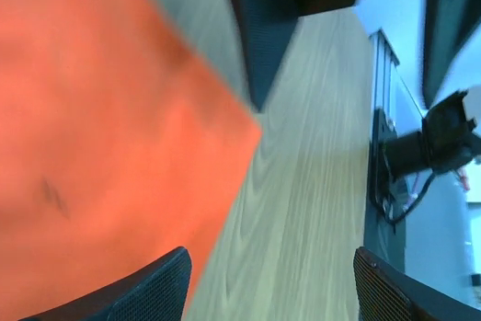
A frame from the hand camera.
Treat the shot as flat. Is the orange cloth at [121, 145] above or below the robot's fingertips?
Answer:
above
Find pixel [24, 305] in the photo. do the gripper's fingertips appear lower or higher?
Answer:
higher
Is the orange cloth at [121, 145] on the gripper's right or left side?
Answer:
left
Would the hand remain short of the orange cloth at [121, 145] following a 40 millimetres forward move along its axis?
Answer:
yep
